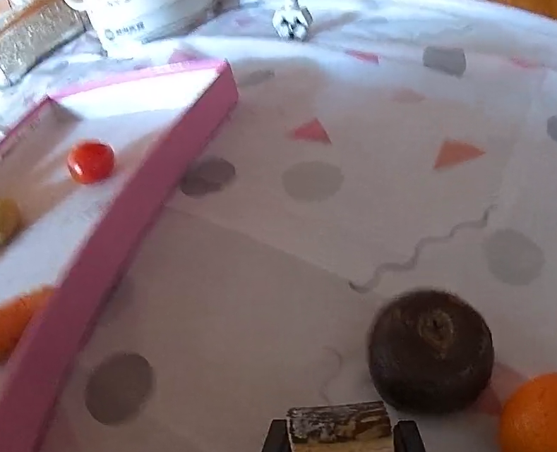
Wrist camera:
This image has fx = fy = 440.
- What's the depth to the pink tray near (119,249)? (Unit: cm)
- 19.1 centimetres
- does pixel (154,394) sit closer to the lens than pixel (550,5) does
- Yes
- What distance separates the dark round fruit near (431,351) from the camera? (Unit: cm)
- 12.5 centimetres
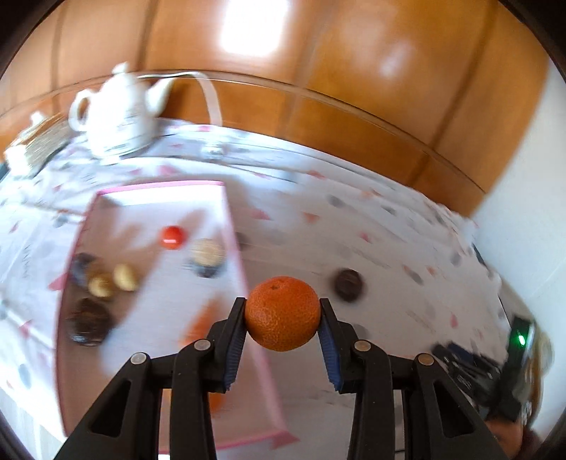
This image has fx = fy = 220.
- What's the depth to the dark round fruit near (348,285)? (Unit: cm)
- 25.2 centimetres
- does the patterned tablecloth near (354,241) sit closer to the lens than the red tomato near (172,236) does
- No
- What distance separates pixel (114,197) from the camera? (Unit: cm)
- 23.3 centimetres
